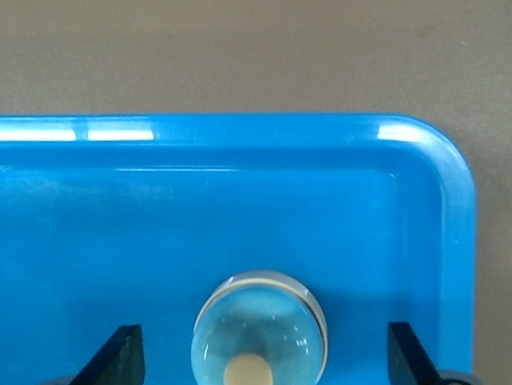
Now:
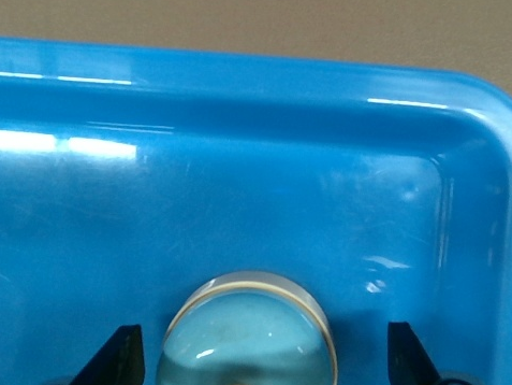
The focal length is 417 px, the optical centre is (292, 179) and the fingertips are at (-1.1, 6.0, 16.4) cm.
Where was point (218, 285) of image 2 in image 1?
[234, 282]
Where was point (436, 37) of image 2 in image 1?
[389, 77]
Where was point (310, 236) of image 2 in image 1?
[301, 239]
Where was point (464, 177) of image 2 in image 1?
[414, 189]
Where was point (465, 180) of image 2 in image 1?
[415, 191]
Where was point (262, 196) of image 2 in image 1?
[262, 211]
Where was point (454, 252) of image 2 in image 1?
[410, 244]
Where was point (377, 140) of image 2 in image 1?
[345, 165]
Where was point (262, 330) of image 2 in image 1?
[267, 315]
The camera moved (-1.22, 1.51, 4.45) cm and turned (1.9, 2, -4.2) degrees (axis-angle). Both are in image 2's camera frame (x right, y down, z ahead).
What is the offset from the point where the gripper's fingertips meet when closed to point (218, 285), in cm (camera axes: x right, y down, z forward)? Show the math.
Same point in image 1: (234, 282)
Lens distortion: small
Without the rotation = (234, 282) rotated by (-1.9, -2, 4.2) degrees = (210, 292)
Parallax in x = 210 - 218 = -8 px, too small to triangulate
Estimated depth ≈ 15.0 cm
Right of the camera = (x - centre x) × depth / focal length = (218 - 292) × 15.0 / 417 = -2.7 cm
Down from the camera = (y - centre y) × depth / focal length = (285 - 179) × 15.0 / 417 = 3.8 cm
Offset = (right, down, depth) - fingertips = (-2.7, 3.8, 15.0) - (-1.1, 6.0, 16.4) = (-1.6, -2.2, -1.4) cm
If I closed now, would that point be between the fingertips? no
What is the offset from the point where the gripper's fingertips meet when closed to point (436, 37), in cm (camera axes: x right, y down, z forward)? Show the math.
Same point in image 1: (389, 77)
Lens distortion: small
Without the rotation = (389, 77) rotated by (-1.9, -2, 4.2) degrees = (380, 99)
Parallax in y = 99 - 37 = 62 px
Pixels from centre = 99 - 179 = -80 px
Depth = (focal length × move down - pixels from centre × move ahead) / parallax = (417 × 1.51 - (-80) × 4.45) / 62 = (629.67 - (-356)) / 62 = 985.67 / 62 = 15.9 cm
Right of the camera = (x - centre x) × depth / focal length = (436 - 292) × 15.9 / 417 = 5.5 cm
Down from the camera = (y - centre y) × depth / focal length = (37 - 179) × 15.9 / 417 = -5.4 cm
Offset = (right, down, depth) - fingertips = (5.5, -5.4, 15.9) - (-1.1, 6.0, 16.4) = (6.6, -11.4, -0.5) cm
If I closed now, would that point be between the fingertips? no
